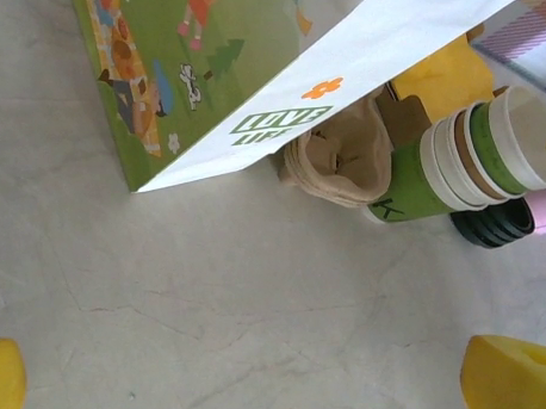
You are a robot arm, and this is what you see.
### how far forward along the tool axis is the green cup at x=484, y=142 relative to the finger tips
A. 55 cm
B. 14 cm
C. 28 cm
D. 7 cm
C

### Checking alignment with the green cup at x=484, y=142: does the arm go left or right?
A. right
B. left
A

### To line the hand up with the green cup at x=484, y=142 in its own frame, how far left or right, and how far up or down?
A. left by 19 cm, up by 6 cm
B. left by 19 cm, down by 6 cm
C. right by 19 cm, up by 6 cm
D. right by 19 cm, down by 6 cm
D

